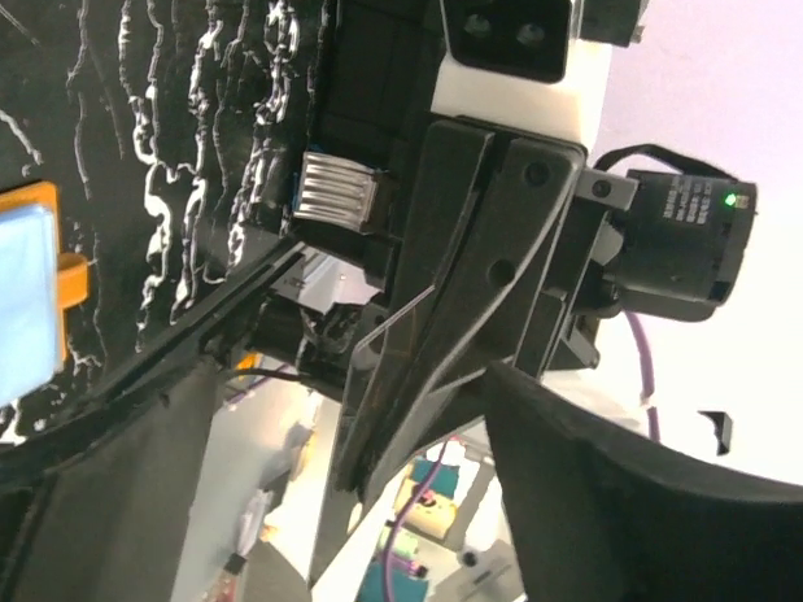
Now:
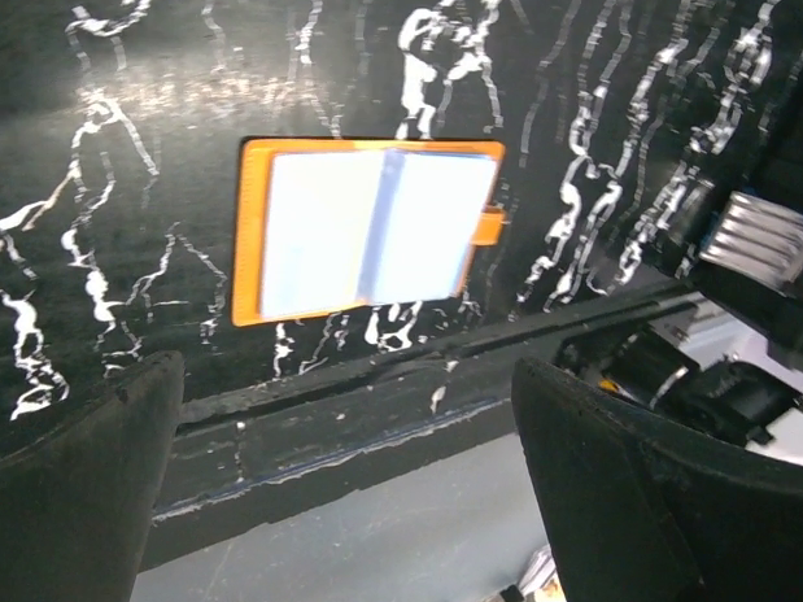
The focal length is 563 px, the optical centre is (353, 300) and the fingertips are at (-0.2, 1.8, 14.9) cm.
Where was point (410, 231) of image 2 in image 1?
out of view
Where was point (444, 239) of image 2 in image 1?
[18, 322]
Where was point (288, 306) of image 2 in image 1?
out of view
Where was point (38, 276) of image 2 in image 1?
out of view
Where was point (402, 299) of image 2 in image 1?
out of view
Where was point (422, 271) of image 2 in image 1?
[4, 368]
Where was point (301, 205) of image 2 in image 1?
out of view
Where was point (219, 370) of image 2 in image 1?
out of view
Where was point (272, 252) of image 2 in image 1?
out of view
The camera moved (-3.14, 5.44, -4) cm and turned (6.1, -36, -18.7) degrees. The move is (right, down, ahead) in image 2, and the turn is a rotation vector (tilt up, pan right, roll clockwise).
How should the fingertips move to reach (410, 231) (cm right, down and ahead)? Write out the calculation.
Same point in image 1: out of view, so can't triangulate
Estimated depth ≈ 32.1 cm
Right of the camera = (x - centre x) * depth / focal length = (410 - 353) * 32.1 / 563 = 3.2 cm
Down from the camera = (y - centre y) * depth / focal length = (231 - 300) * 32.1 / 563 = -3.9 cm
From the fingertips = (right, down, depth) - fingertips = (3.2, -3.9, 32.1) - (-0.2, 1.8, 14.9) = (3.4, -5.7, 17.2) cm
Between the fingers? no
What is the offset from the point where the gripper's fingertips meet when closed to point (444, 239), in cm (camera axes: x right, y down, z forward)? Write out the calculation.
Same point in image 1: (18, 322)
Lens distortion: small
Corrected for the turn = (18, 322) rotated by (-6.1, 36, 18.7) degrees = (399, 336)
Parallax in y = 336 - 239 = 97 px
Pixels from centre = 336 - 300 = 36 px
Depth = (focal length * move down - pixels from centre * move ahead) / parallax = (563 * 5.44 - 36 * (-4)) / 97 = (3062.72 - (-144)) / 97 = 3206.72 / 97 = 33.1 cm
Right of the camera = (x - centre x) * depth / focal length = (444 - 353) * 33.1 / 563 = 5.4 cm
Down from the camera = (y - centre y) * depth / focal length = (239 - 300) * 33.1 / 563 = -3.6 cm
From the fingertips = (right, down, depth) - fingertips = (5.4, -3.6, 33.1) - (-0.2, 1.8, 14.9) = (5.6, -5.4, 18.2) cm
Between the fingers? no
